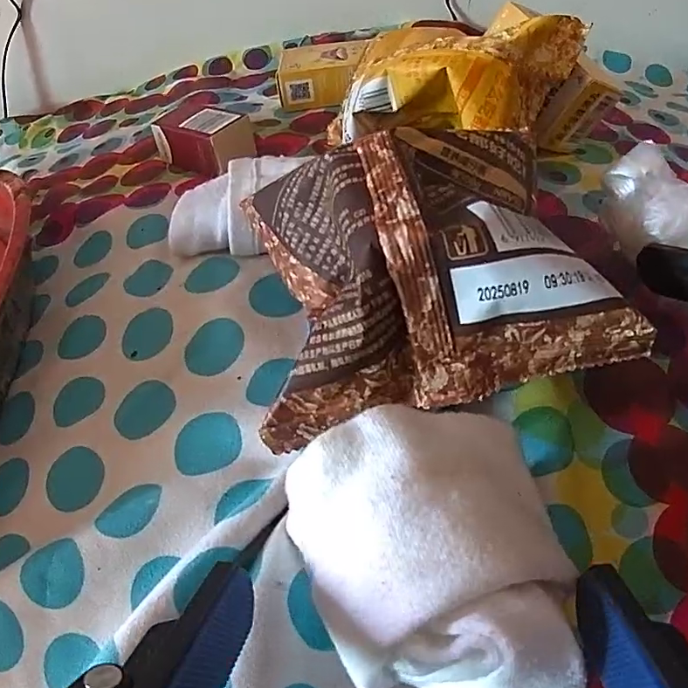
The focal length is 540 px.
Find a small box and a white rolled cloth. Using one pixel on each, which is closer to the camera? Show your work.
Small box: pixel (200, 138), depth ≈ 23.7 cm
White rolled cloth: pixel (431, 553), depth ≈ 10.2 cm
Comparison: 10.2 < 23.7
Answer: white rolled cloth
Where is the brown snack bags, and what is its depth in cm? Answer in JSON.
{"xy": [440, 273], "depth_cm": 12.8}
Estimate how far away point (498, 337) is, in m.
0.140
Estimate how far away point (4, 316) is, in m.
0.172
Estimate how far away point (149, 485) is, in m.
0.161
